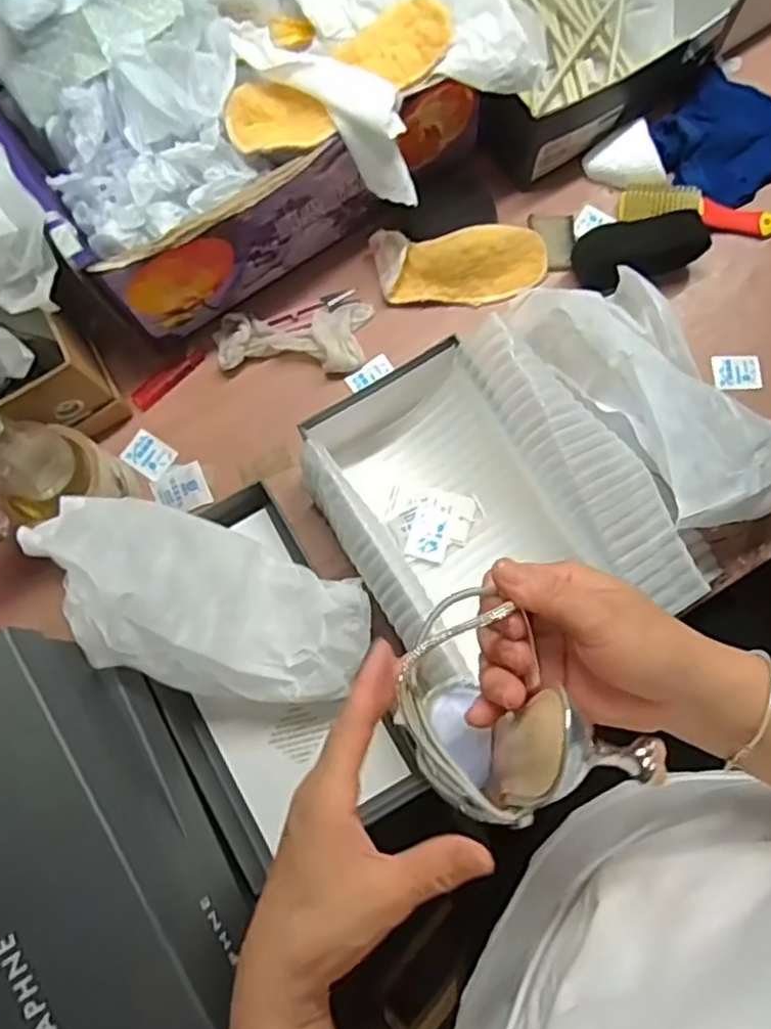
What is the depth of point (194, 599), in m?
0.478
